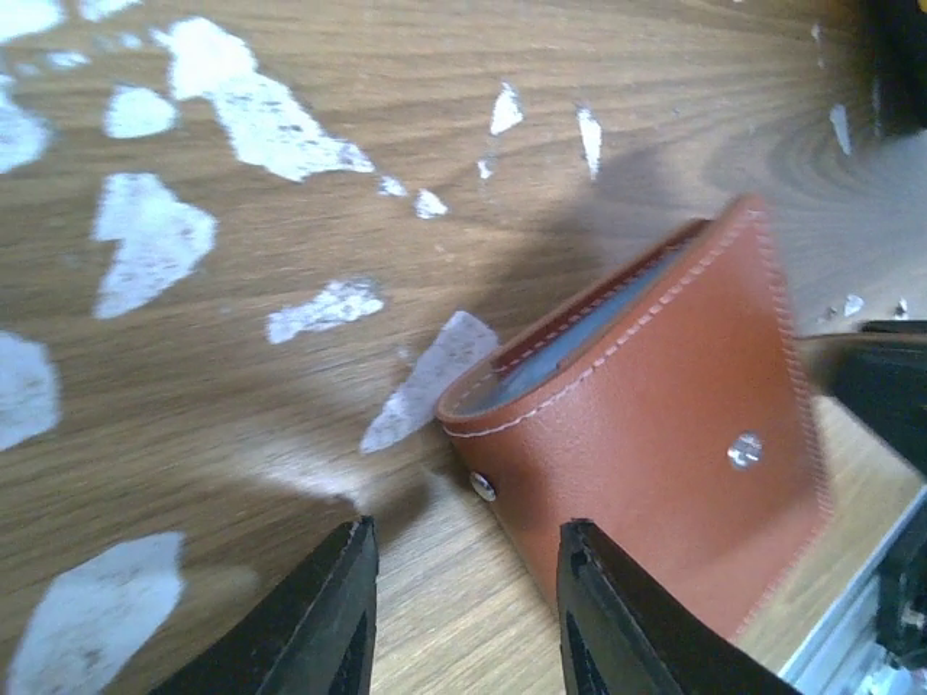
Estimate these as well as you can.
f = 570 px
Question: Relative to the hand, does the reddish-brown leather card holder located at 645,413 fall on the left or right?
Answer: Right.

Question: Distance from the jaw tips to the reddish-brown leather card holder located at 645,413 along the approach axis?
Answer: 20 millimetres.

